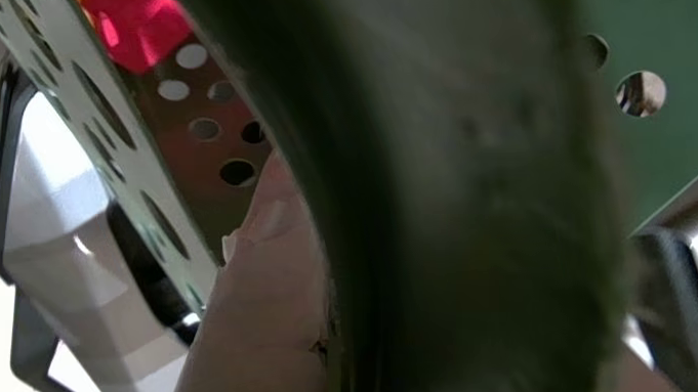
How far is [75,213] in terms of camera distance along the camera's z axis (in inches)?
18.13

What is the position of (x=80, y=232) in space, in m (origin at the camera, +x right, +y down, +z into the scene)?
(-0.198, 0.027, 0.471)

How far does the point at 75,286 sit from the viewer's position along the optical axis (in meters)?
0.488

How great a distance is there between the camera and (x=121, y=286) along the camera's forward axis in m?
0.501

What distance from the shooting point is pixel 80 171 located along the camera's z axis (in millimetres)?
447

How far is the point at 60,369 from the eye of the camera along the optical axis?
0.554 m

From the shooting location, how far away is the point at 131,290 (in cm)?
50.5

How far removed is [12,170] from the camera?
0.423 meters

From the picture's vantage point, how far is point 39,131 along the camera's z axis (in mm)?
416

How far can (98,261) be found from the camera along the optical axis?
487 mm
